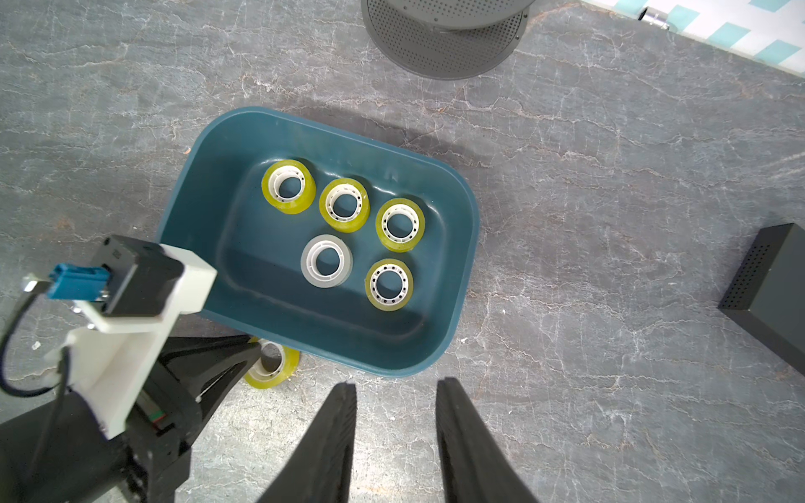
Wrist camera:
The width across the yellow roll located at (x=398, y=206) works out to 4.7 centimetres.
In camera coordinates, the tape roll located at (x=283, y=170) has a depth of 28.5 centimetres.
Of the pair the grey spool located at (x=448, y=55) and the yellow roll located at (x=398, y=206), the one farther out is the grey spool.
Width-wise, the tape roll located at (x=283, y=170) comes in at 5.3 centimetres.
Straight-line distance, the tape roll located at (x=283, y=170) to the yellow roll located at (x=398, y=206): 12.1 centimetres.
